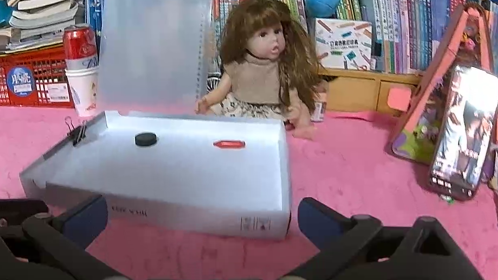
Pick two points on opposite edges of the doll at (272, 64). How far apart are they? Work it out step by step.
Actual span ≈ 17.7 cm
Edges: (219, 52), (318, 76)
Apparent span = sqrt((318 - 219)^2 + (76 - 52)^2) = 102 px
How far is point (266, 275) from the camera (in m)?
0.223
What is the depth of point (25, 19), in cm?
57.1
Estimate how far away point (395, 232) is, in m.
0.074
